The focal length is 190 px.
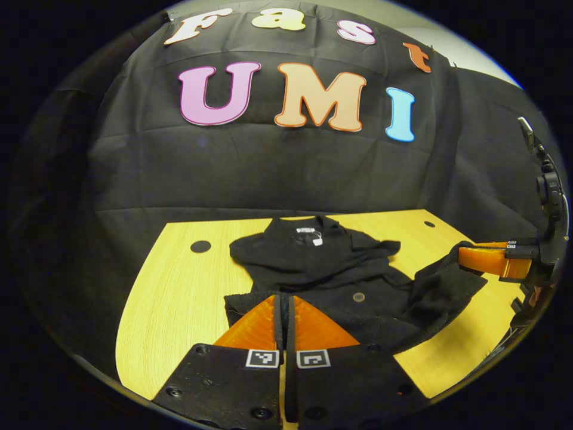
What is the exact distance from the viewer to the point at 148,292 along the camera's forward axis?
25.1cm

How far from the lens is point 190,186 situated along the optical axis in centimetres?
65.6

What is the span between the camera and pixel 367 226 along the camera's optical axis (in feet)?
1.967

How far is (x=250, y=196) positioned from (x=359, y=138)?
19.63 inches

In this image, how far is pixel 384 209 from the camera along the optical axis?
0.782m

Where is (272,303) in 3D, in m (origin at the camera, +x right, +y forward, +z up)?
(-0.010, 0.120, -0.070)

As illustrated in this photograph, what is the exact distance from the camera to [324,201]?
766 mm

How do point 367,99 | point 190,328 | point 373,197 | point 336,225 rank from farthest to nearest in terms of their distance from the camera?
point 373,197, point 367,99, point 336,225, point 190,328

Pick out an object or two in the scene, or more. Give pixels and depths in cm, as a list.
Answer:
- table (167, 298): 25.2 cm
- garment (322, 266): 33.0 cm

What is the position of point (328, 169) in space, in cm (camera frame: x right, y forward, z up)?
(16.3, 70.3, 20.1)

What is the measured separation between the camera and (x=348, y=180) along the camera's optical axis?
0.726m

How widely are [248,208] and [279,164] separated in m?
0.230

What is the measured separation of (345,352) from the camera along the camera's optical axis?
0.059 meters

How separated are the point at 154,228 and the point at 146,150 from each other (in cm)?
36.8

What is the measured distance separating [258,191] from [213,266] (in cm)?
43.1

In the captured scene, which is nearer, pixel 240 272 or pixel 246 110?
pixel 240 272

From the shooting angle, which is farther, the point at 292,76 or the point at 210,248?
the point at 292,76

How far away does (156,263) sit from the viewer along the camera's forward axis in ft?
1.080
